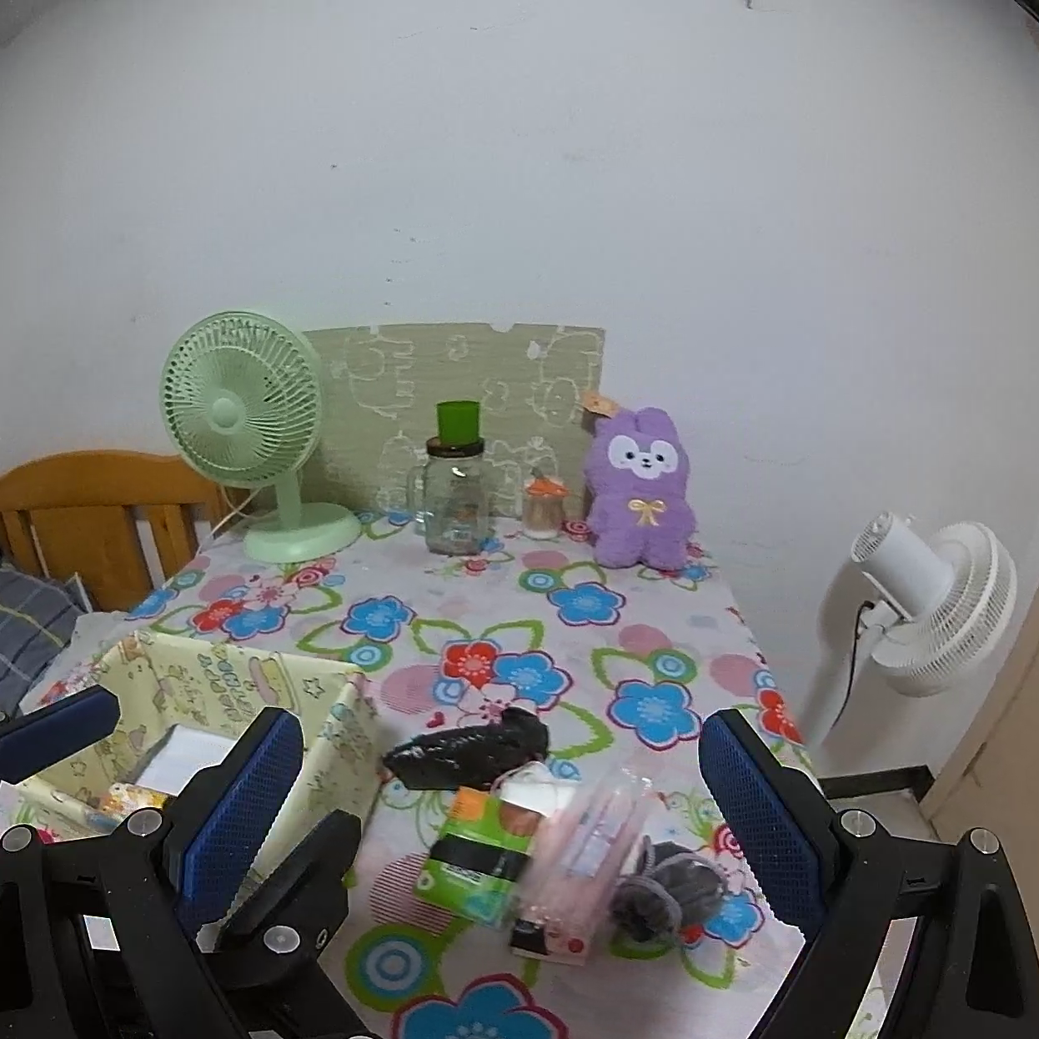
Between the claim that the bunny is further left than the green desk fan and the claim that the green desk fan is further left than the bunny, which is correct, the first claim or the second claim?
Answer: the second claim
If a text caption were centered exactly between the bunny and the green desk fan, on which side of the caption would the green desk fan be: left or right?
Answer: left
